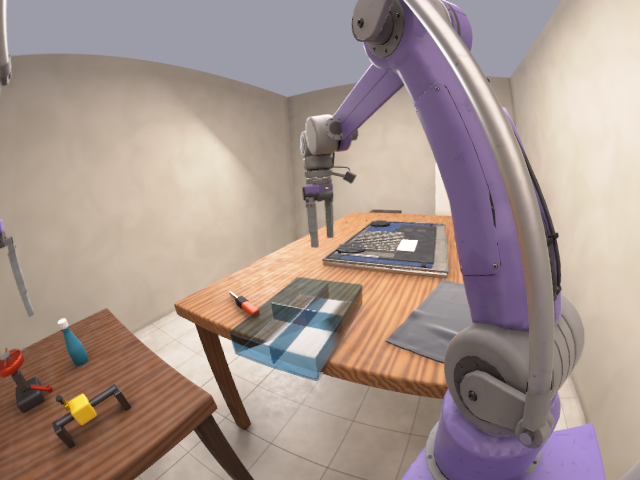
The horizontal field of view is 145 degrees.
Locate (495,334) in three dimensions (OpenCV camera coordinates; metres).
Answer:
(0.131, 0.070, 0.147)

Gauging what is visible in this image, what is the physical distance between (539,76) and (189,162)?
348.9cm

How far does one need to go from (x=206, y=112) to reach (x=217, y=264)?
5.565ft

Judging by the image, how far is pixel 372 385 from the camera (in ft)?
1.551

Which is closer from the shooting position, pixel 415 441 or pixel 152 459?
pixel 152 459

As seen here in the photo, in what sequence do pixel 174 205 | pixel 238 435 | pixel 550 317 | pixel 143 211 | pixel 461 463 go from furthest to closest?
pixel 174 205 → pixel 143 211 → pixel 238 435 → pixel 461 463 → pixel 550 317

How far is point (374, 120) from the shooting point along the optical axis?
3115 mm

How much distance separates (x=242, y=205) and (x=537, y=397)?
313.1 cm

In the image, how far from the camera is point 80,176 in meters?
1.251

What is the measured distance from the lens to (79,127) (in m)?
1.154

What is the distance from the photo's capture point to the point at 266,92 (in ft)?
10.224

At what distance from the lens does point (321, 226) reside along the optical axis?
3924 mm

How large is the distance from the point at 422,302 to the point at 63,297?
229.3 centimetres

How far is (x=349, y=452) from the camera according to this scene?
852 mm

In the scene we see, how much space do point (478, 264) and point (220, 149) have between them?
289.0 cm

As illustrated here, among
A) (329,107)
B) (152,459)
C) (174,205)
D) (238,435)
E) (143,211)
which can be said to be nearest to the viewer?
(152,459)

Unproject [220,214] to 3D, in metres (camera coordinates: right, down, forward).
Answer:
(-1.115, -0.286, 2.670)

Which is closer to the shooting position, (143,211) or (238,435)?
(238,435)

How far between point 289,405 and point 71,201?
2.055 meters

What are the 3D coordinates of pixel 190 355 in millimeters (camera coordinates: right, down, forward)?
(-944, 842, 1540)

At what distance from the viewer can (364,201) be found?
11.500 feet

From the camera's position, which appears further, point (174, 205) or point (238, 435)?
point (174, 205)

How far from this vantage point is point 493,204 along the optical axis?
14.8cm
